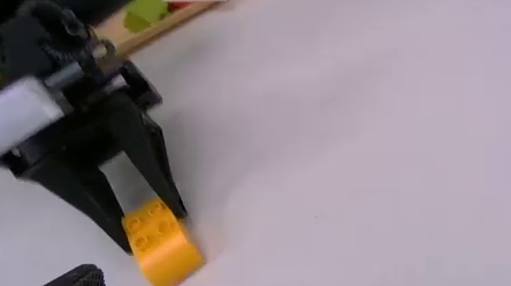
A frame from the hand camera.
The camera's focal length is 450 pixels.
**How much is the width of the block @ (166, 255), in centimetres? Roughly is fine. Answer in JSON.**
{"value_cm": 3}

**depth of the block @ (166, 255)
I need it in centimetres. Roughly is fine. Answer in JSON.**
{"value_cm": 27}

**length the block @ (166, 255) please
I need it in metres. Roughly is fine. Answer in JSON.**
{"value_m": 0.05}

